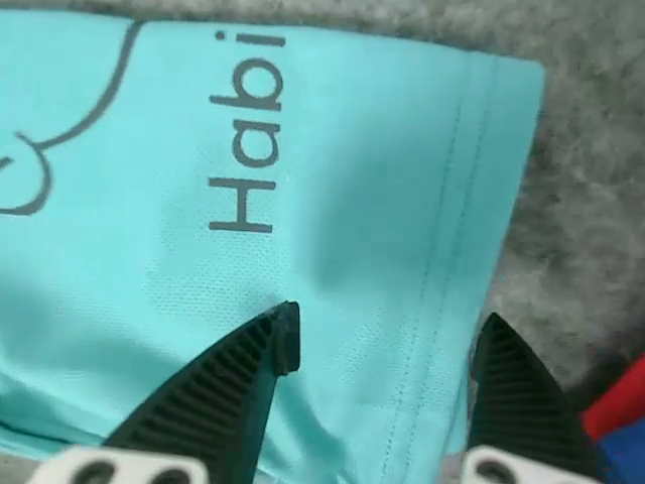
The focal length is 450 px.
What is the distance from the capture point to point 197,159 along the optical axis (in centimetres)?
12.6

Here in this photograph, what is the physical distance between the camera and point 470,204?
0.125m

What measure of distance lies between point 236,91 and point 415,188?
0.179 ft

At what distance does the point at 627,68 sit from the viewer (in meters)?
0.126

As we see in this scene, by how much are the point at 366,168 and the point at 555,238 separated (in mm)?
66

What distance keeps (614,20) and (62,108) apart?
150 millimetres

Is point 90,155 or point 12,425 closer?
point 90,155

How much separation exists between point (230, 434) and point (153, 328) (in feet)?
0.214

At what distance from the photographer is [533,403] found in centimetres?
8.9

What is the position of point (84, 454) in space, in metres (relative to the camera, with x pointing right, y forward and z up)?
(-0.039, 0.071, -0.033)

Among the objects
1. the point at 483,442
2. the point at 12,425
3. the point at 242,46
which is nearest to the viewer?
the point at 483,442

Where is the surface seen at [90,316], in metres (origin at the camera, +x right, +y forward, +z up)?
(-0.073, 0.138, -0.022)

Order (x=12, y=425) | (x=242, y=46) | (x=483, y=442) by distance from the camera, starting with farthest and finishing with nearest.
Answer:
(x=12, y=425), (x=242, y=46), (x=483, y=442)

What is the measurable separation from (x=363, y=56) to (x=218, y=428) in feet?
0.304

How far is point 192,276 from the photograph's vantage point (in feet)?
0.439

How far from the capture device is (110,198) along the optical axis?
0.129 meters

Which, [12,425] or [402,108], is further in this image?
[12,425]

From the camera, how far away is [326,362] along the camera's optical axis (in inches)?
5.50

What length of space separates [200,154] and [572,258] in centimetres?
11.8

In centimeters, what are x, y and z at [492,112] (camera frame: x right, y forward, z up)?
(4.1, 11.8, 3.4)

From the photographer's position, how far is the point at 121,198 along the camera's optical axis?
12.9 cm

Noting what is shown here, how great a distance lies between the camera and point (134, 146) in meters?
0.125

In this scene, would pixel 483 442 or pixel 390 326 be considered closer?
pixel 483 442
